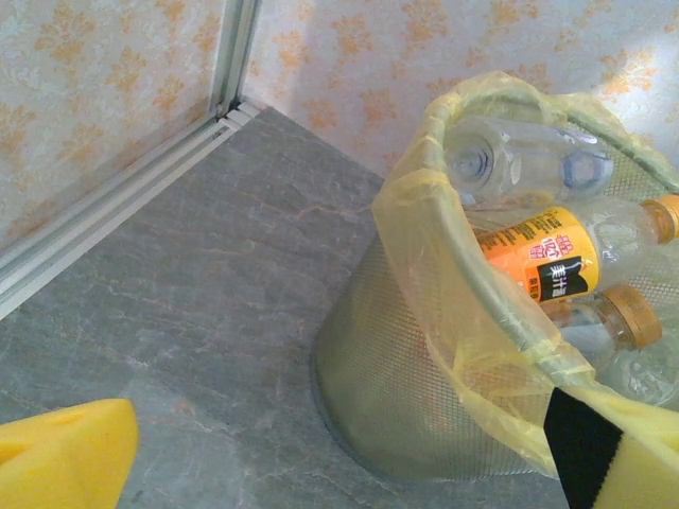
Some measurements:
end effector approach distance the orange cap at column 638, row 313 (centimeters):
14.5
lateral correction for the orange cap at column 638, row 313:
right
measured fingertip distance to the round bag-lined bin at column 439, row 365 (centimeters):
13.3
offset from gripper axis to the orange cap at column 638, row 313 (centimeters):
right by 18.2, down by 6.9
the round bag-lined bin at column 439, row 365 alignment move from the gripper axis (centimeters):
right by 5.1, down by 7.2
